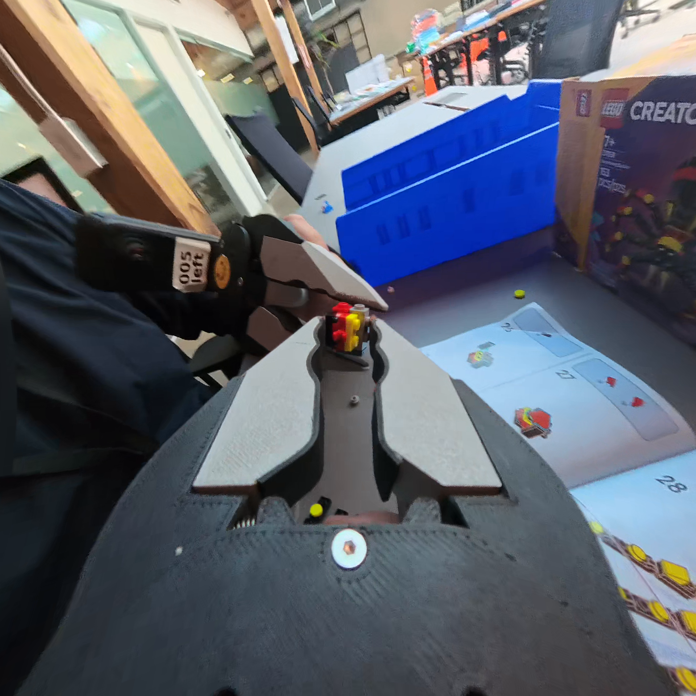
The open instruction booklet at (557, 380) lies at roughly 186 millimetres from the camera.
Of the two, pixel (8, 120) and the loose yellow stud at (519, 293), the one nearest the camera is the loose yellow stud at (519, 293).
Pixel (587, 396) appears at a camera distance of 173 millimetres.
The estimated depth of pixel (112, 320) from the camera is 312 millimetres.
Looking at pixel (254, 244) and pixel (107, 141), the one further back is pixel (107, 141).
